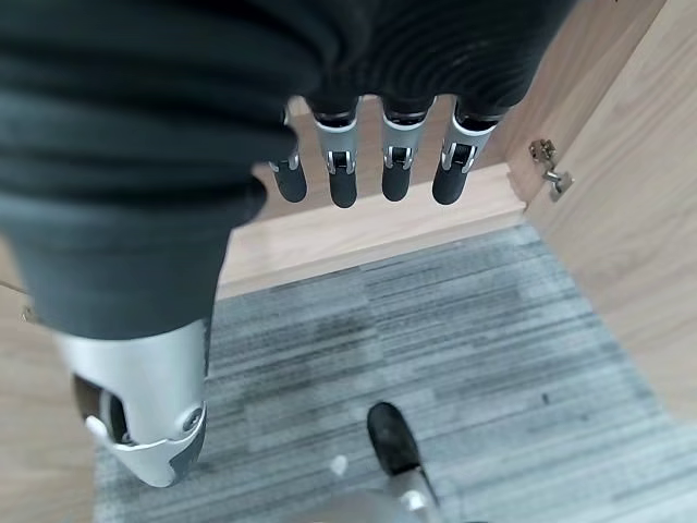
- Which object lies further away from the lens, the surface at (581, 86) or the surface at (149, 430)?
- the surface at (581, 86)
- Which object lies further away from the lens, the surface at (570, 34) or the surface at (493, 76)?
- the surface at (570, 34)
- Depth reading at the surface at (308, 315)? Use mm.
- 678 mm
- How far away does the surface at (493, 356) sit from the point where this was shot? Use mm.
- 632 mm
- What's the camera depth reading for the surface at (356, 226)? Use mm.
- 680 mm
